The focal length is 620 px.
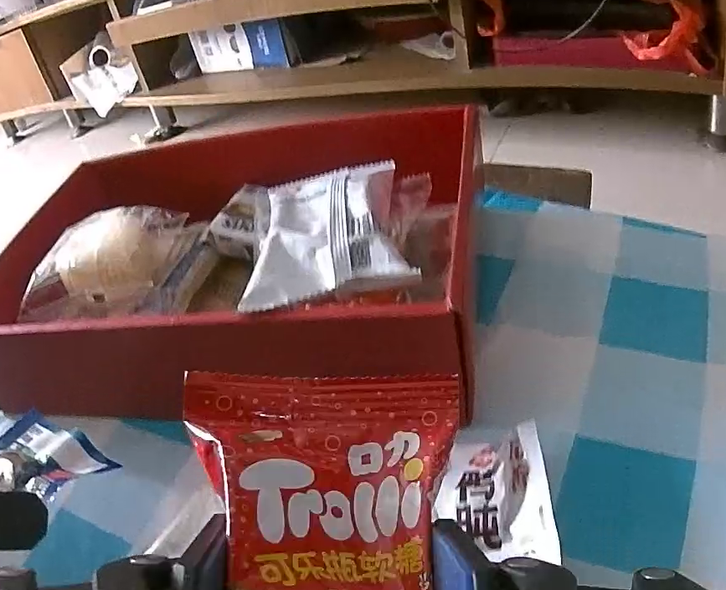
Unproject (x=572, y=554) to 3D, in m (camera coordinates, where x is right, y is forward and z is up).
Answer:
(0.080, 0.210, -0.095)

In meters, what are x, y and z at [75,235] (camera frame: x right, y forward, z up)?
(-0.169, 0.343, 0.039)

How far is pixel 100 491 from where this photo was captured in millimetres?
276

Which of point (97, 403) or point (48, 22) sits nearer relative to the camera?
point (97, 403)

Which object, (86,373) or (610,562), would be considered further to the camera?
(86,373)

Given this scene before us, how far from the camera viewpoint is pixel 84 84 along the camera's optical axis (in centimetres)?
129.7

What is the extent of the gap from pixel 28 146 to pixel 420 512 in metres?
1.888

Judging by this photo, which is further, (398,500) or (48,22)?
(48,22)

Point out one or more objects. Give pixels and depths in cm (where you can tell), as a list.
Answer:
- box (207, 356)
- red Trolli candy bag (332, 523): 12.7 cm

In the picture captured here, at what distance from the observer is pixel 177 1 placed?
1.055 m

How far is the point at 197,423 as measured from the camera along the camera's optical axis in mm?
139

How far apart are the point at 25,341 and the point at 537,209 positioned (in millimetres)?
309

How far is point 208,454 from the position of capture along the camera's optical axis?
0.140 meters

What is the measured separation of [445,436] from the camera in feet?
0.478

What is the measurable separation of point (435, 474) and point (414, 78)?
93.1 centimetres

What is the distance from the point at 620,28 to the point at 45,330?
87.9 cm

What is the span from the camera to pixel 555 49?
0.860 metres

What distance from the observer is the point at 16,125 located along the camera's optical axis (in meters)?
1.735
